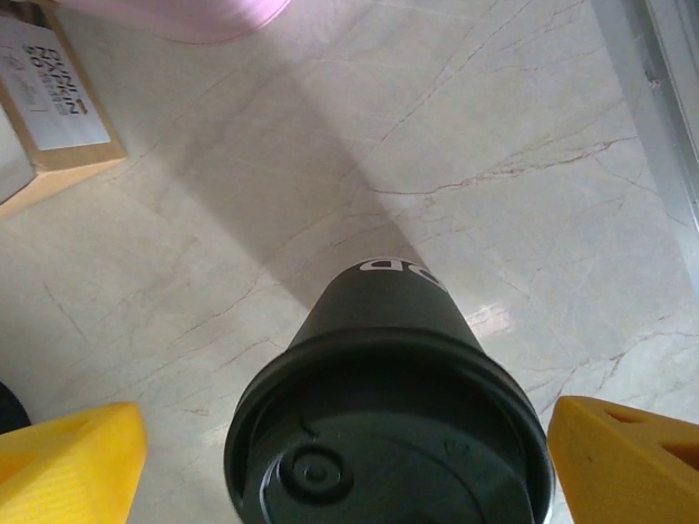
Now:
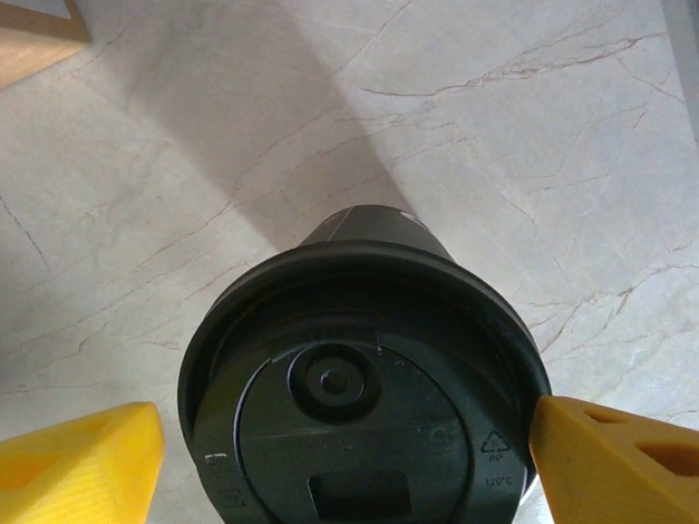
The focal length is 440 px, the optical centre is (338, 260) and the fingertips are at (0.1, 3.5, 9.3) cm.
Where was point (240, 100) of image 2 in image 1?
[259, 201]
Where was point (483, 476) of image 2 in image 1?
out of view
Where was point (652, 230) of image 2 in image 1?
[638, 302]
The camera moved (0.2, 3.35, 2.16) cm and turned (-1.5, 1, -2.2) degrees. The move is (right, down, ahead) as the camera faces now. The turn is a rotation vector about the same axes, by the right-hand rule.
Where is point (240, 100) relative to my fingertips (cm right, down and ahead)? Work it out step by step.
Match in image 1: (259, 201)
Lens distortion: small
Corrected for the turn = (259, 201) rotated by (1.5, -1, 2.2) degrees = (253, 186)
Parallax in y = 186 - 100 = 86 px
Pixels from centre = 186 - 260 = -74 px
Depth = (focal length · move down - pixels from centre · move ahead) / parallax = (440 · 3.35 - (-74) · 2.16) / 86 = (1474 - (-159.84)) / 86 = 1633.84 / 86 = 19.0 cm
Right of the camera = (x - centre x) · depth / focal length = (240 - 338) · 19.0 / 440 = -4.2 cm
Down from the camera = (y - centre y) · depth / focal length = (100 - 260) · 19.0 / 440 = -6.9 cm
Offset = (right, down, depth) - fingertips = (-4.2, -6.9, 19.0) - (0.1, 3.5, 9.3) = (-4.3, -10.4, 9.7) cm
Would the fingertips close on that exact spot? no
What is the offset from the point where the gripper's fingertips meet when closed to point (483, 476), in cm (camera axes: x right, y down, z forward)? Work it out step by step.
Match in image 1: out of view, so can't triangulate
Depth ≈ 8.8 cm
Right of the camera = (x - centre x) · depth / focal length = (483 - 338) · 8.8 / 440 = 2.9 cm
Down from the camera = (y - centre y) · depth / focal length = (476 - 260) · 8.8 / 440 = 4.3 cm
Offset = (right, down, depth) - fingertips = (2.9, 4.3, 8.8) - (0.1, 3.5, 9.3) = (2.8, 0.8, -0.5) cm
Would the fingertips close on that exact spot? maybe
